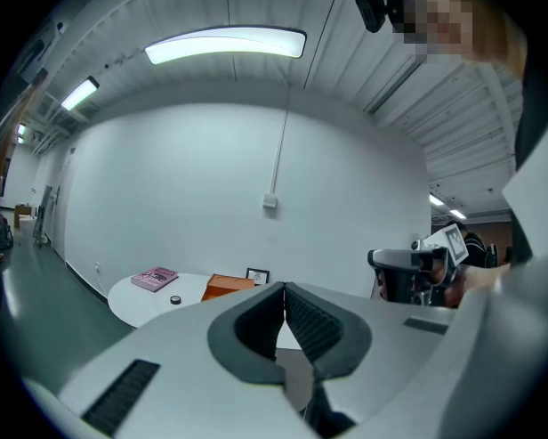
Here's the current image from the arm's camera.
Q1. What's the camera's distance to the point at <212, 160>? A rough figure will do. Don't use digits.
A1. Nine hundred twenty-one millimetres

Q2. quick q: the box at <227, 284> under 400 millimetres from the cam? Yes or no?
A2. No

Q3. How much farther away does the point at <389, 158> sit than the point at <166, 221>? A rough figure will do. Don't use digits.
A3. One hundred eighty-three millimetres

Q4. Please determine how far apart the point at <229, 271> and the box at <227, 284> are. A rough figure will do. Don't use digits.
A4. Two hundred thirty-three millimetres

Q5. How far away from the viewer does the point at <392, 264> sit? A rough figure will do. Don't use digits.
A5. One hundred forty-eight millimetres

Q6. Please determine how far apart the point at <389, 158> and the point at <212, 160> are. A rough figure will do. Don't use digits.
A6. One thousand six hundred seventy-three millimetres

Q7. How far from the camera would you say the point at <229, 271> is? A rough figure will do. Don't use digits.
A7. Eight hundred seventy-six millimetres

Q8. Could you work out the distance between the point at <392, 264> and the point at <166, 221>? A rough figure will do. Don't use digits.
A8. One thousand two hundred thirteen millimetres

